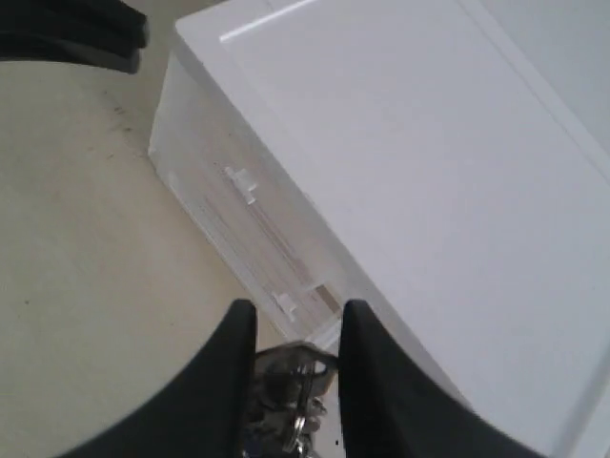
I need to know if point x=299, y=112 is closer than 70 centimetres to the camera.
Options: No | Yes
Yes
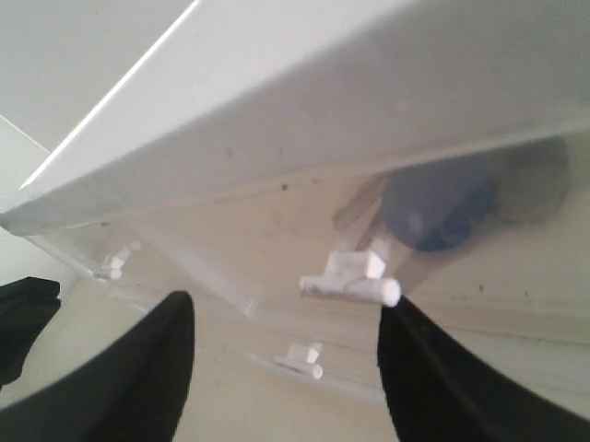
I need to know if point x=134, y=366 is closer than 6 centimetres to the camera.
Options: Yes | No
No
